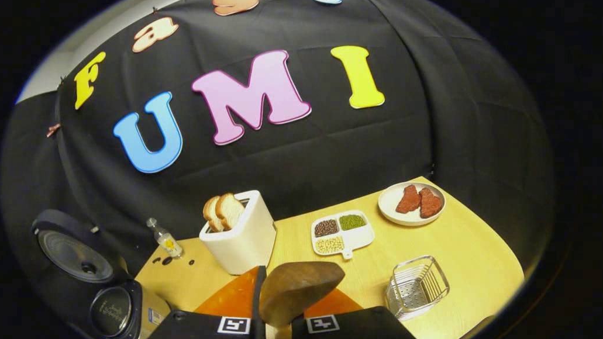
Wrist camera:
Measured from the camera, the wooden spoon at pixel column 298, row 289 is 5.9 centimeters away.
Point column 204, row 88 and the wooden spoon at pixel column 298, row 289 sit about 69.1 centimeters from each other.
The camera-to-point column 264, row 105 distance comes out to 60.3 centimeters.
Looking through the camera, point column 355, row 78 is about 64.0 centimeters away.
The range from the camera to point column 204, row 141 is 58.8 centimeters.
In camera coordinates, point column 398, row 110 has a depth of 70.8 centimeters.
